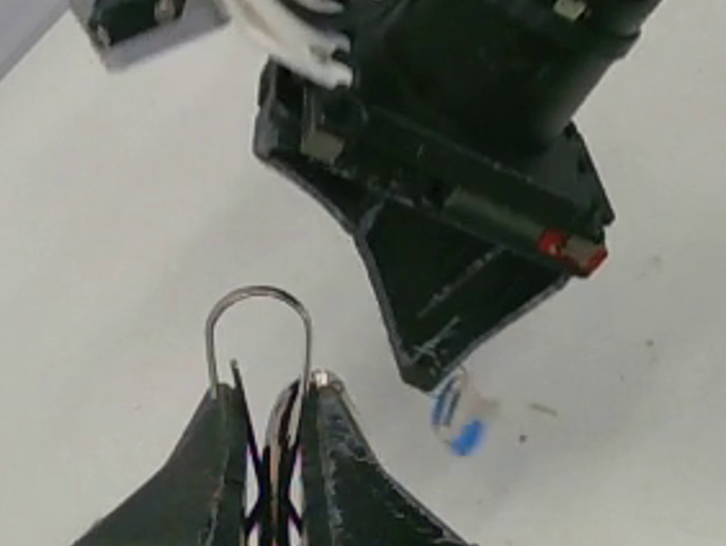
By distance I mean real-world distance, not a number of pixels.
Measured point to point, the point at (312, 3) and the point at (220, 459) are 19 cm apart.
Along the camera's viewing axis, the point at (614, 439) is 46 cm out.
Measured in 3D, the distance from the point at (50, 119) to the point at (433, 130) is 48 cm.
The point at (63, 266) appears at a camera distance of 62 cm.
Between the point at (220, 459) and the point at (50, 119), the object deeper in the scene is the point at (50, 119).
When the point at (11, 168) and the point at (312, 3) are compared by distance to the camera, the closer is the point at (312, 3).
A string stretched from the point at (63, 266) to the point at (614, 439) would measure 34 cm.
